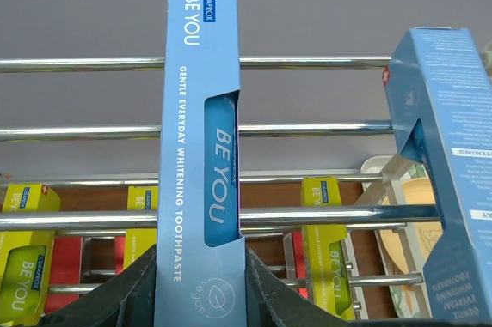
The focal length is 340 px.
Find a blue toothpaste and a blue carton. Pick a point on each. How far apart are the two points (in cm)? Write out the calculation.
Blue toothpaste: at (221, 231), depth ≈ 12.8 cm
Blue carton: at (200, 274), depth ≈ 11.9 cm
Gap across the image ≈ 1.6 cm
Depth gap = 12.8 - 11.9 = 0.9 cm
Distance = √(gap across the image² + depth gap²) = √(1.6² + 0.9²) = 1.8 cm
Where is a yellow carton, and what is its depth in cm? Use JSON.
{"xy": [13, 293], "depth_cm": 27.5}
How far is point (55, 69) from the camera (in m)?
0.22
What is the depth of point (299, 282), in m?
0.32
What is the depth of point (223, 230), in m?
0.13
